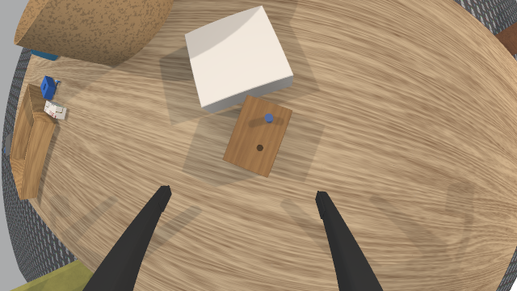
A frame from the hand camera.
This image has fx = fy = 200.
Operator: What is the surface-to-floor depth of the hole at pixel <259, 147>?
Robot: 0.7 cm.
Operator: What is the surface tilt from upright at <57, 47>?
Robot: 7 deg.
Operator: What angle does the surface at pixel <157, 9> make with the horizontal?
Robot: 79 deg.
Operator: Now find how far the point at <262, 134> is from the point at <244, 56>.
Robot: 8.7 cm.
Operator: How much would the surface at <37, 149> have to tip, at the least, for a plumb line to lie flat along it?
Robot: 0 deg.
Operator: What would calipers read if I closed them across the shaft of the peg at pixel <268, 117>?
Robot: 0.7 cm.
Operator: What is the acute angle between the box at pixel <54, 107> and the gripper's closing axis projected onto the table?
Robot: 16 deg.
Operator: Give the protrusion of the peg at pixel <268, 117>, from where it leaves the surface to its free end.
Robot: 1.0 cm.
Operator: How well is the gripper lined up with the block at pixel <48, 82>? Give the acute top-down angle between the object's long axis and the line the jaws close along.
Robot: 37 deg.
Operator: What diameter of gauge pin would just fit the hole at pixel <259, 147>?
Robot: 0.6 cm.
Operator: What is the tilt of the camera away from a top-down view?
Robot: 6 deg.
